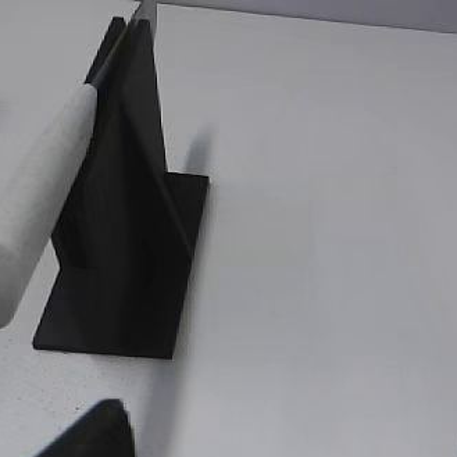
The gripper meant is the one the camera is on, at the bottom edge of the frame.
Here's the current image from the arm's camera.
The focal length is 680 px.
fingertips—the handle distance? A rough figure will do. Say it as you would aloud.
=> one hundred sixty-eight millimetres
